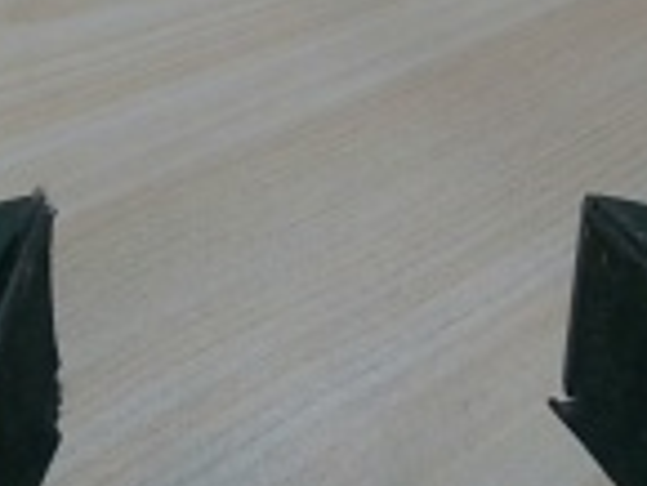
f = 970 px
From the viewpoint of this photo, the surface at [439, 300] is 16.3 cm away.
In this image, the depth of the surface at [470, 247] is roughly 17.3 cm.
The real-world distance between the surface at [439, 300] and the surface at [461, 305] is approximately 0.4 cm.
Depth comparison of the surface at [461, 305] and the surface at [403, 6]: the farther is the surface at [403, 6].
Relative to the camera, the surface at [363, 283] sits at a depth of 16.2 cm.
The surface at [546, 104] lies at roughly 20.4 cm from the camera.
